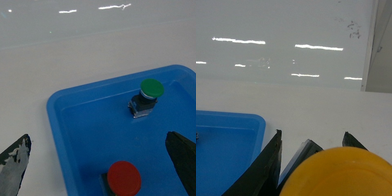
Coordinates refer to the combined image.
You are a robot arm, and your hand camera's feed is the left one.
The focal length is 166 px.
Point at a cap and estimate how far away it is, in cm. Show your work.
Position in the image: (124, 178)
Opposite edges: (107, 178), (141, 178)
Size in pixels = 141 − 107 = 34 px
Real size ≈ 3.9 cm
Distance from the camera = focal length × real size / size in pixels = 166 × 3.9 / 34 = 19.0 cm
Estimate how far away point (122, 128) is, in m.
0.30
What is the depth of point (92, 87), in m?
0.32
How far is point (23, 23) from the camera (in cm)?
42.3
